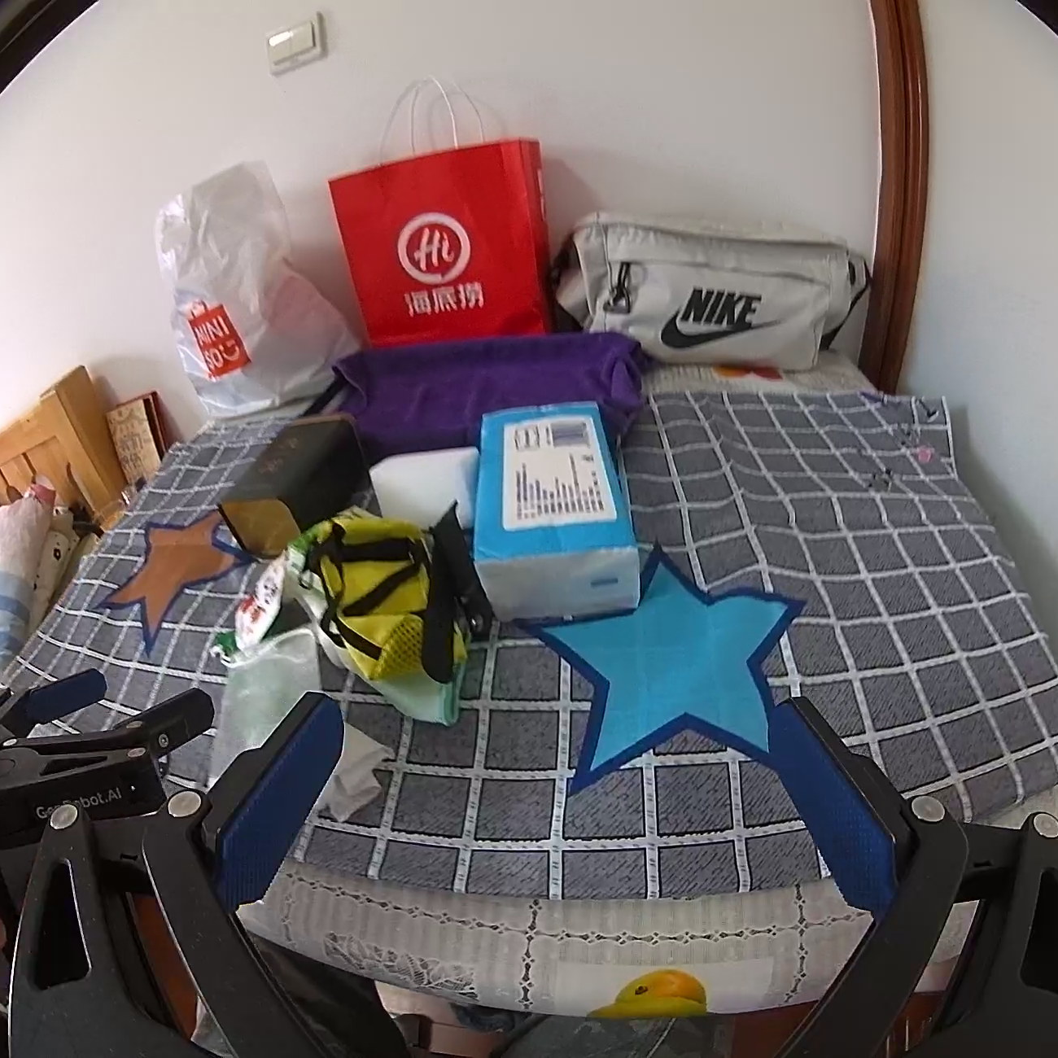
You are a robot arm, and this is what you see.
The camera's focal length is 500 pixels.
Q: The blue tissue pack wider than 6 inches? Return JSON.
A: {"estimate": false}
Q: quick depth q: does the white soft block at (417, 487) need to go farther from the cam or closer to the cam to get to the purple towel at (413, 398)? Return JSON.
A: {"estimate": "farther"}
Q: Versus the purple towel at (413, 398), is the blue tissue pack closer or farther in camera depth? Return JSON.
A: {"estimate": "closer"}
